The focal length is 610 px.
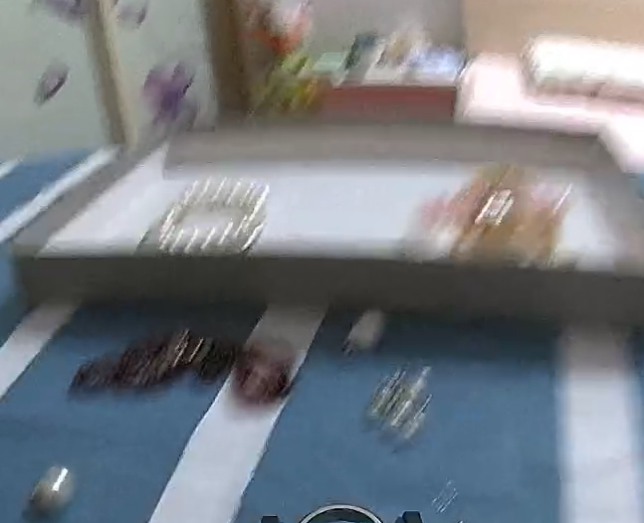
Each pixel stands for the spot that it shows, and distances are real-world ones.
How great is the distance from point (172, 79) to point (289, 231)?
5.663 ft

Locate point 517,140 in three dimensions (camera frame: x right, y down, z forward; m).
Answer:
(0.132, -0.087, 0.406)

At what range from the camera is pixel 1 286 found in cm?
33.7

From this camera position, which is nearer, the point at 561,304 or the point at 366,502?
the point at 366,502

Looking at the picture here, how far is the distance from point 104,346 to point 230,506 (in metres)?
0.118

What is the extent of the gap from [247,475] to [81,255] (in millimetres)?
150

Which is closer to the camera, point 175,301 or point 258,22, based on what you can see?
point 175,301

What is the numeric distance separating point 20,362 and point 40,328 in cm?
2.7

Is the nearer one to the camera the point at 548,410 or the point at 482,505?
the point at 482,505

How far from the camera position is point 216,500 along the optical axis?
0.183 metres

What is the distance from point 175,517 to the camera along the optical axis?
0.178 metres

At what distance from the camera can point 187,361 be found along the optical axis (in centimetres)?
24.5

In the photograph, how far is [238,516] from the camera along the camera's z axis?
177 mm

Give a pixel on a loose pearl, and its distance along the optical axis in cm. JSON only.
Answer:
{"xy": [50, 491], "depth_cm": 18.0}

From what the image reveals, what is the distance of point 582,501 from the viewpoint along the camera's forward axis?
6.56 inches

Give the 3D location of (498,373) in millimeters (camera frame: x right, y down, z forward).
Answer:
(67, 41, 224)

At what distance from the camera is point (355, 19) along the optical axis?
2.177 m

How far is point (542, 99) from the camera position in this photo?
1618mm
